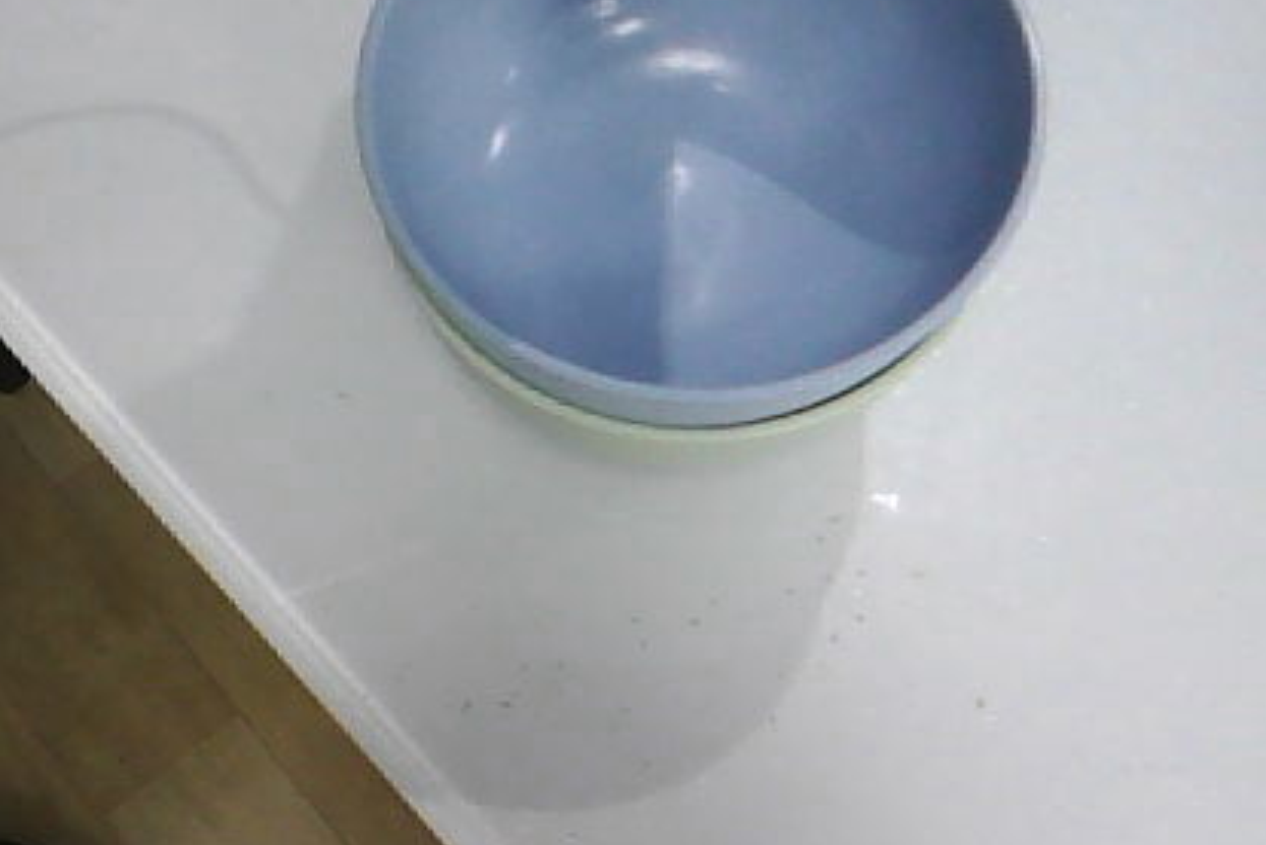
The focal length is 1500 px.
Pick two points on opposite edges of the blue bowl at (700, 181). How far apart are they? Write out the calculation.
Real span ≈ 13.5 cm
Opposite edges: (364, 152), (1032, 152)
Apparent span = 1032 - 364 = 668 px
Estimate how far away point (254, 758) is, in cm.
118.3
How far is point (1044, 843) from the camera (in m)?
0.333
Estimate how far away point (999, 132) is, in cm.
31.5
